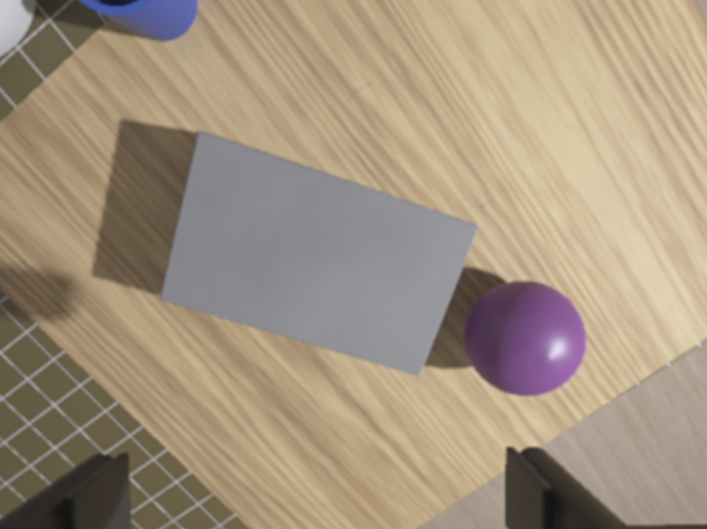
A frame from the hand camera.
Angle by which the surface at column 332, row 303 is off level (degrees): 0
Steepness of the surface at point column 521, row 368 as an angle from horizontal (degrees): 23
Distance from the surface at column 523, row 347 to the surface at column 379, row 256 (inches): 3.4
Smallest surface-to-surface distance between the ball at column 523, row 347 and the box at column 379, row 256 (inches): 0.8
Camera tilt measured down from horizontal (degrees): 78
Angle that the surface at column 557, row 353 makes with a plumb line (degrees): 79
